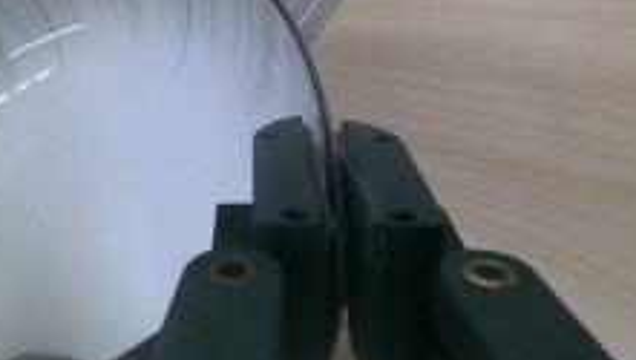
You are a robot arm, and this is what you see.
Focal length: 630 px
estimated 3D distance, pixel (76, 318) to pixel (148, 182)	4.2 centimetres
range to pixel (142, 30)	16.8 centimetres
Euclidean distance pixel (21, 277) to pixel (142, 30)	7.9 centimetres
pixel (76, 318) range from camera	16.9 centimetres
